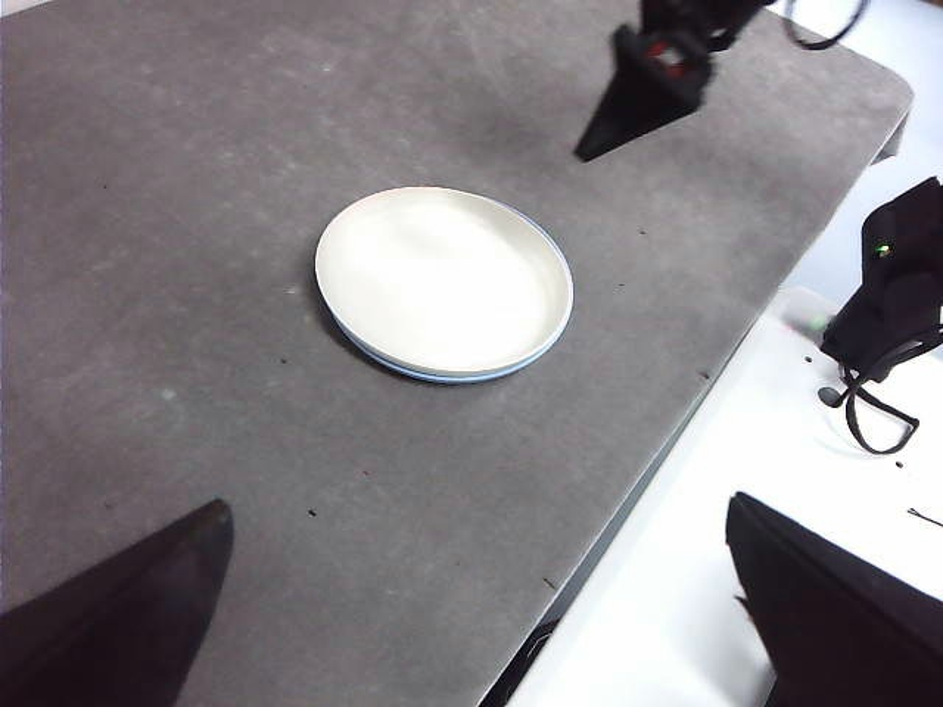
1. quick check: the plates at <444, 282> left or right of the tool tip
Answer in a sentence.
The side of the gripper that the plates at <444, 282> is on is the left.
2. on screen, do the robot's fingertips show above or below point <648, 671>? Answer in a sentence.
The robot's fingertips appear above point <648, 671> in the picture.
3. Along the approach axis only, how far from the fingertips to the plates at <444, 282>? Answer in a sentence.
Looking down the gripper's axis, the fingertips are behind the plates at <444, 282> by 42.9 centimetres.
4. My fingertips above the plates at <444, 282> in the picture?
No.
